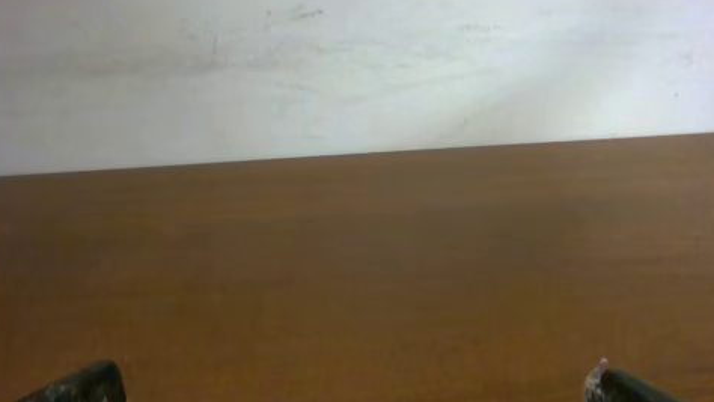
Which one is less deep in the scene, the spot at pixel (538, 288) or the spot at pixel (368, 152)?
Answer:
the spot at pixel (538, 288)
I'm wondering how far the spot at pixel (538, 288) is from the spot at pixel (270, 348).
Answer:
approx. 20.6 cm
How far into the scene is the spot at pixel (405, 11), counting from the camera?
Answer:
approx. 54.7 cm
Which one is more in the foreground, the spot at pixel (345, 223) or the spot at pixel (270, 348)?
Answer:
the spot at pixel (270, 348)
Now find how far the spot at pixel (345, 223) is from the spot at pixel (330, 137).
Answer:
approx. 17.3 cm
How far into the scene is the spot at pixel (330, 137), counting from the camera?
Answer:
approx. 61.5 cm
If you measured straight from the spot at pixel (232, 205) to the spot at pixel (405, 11) with a ruler, what would you get?
Answer:
approx. 28.5 cm
